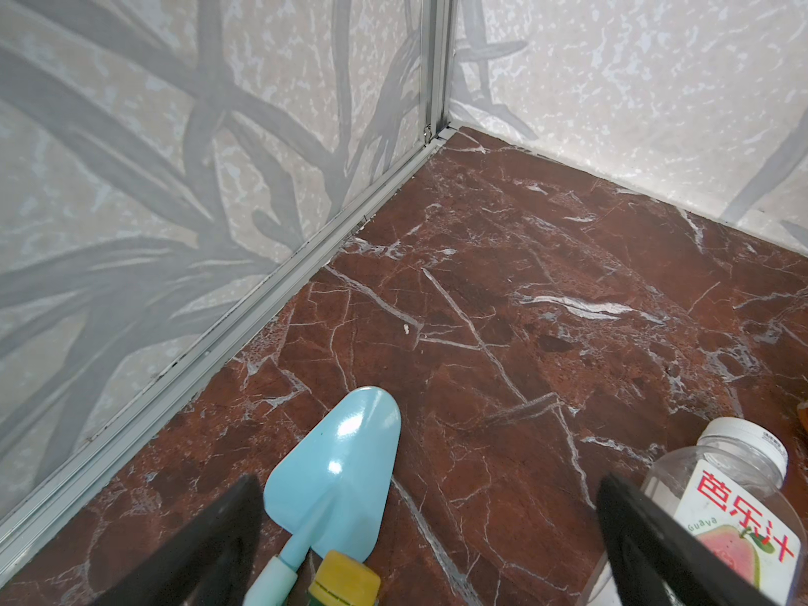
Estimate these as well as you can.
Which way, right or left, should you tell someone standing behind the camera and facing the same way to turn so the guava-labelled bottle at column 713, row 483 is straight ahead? right
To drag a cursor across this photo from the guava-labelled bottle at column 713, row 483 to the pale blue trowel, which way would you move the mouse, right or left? left
